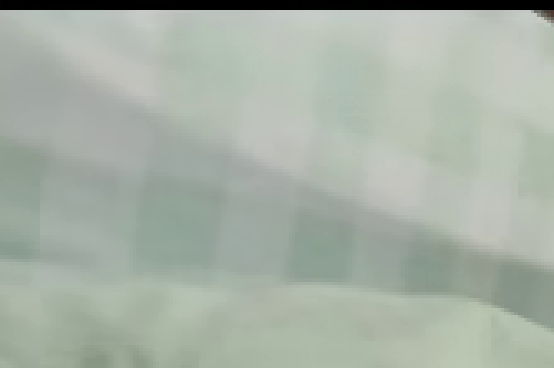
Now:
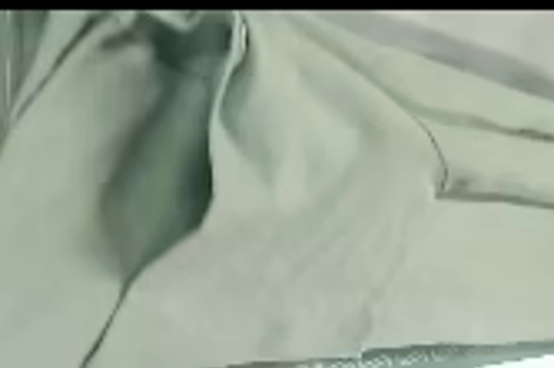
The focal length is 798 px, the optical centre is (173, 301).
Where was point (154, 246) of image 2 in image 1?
out of view
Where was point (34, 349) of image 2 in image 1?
out of view
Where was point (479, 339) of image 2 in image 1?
out of view
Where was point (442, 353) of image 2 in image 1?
out of view
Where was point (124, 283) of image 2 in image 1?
out of view
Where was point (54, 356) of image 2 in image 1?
out of view
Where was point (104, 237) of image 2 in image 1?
out of view
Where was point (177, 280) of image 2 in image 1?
out of view
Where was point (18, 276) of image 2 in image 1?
out of view
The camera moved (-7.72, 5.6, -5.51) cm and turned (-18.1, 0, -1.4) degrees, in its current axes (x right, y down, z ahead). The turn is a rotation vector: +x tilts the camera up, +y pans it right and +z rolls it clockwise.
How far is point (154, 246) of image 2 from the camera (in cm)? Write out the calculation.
Match in image 1: out of view, so can't triangulate
Depth ≈ 33.6 cm
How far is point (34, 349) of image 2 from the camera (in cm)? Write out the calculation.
Match in image 1: out of view, so can't triangulate
Depth ≈ 32.2 cm
